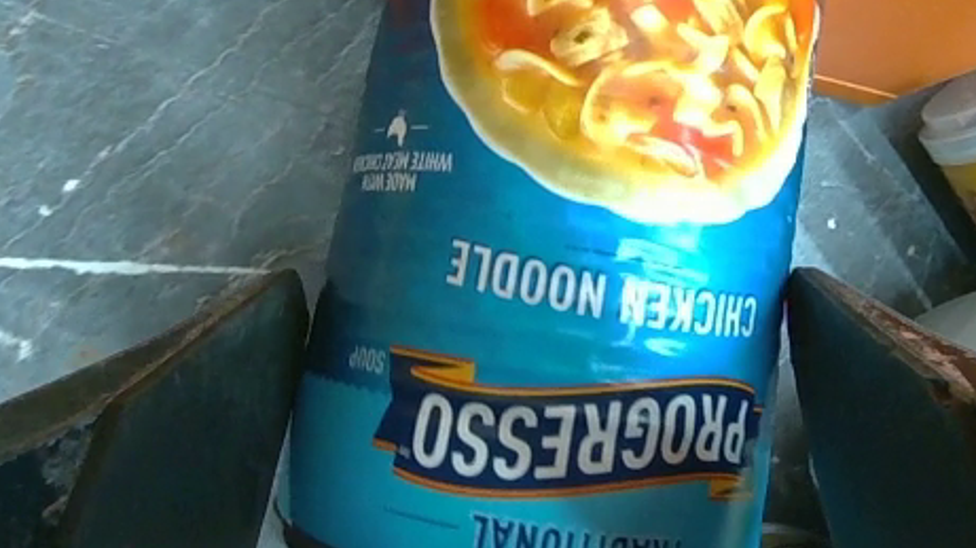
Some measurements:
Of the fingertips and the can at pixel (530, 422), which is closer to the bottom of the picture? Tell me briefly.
The can at pixel (530, 422) is nearer the bottom of the picture than the fingertips.
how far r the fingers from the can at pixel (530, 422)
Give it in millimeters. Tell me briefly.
I estimate 42mm.
